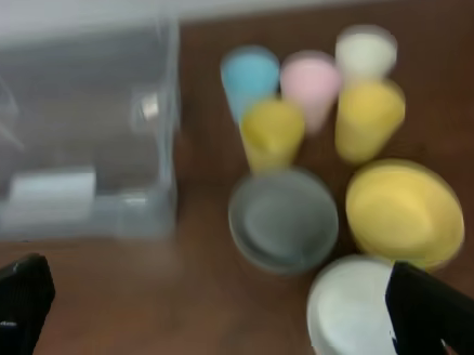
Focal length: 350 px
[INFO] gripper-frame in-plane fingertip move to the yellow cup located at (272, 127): 7 centimeters to the right, 8 centimeters down
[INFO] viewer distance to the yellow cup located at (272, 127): 44 centimeters
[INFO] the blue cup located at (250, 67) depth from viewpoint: 48 centimeters
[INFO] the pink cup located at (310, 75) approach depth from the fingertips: 40 centimeters
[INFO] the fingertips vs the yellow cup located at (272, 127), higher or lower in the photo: lower
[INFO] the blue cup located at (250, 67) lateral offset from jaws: 5 centimeters to the right
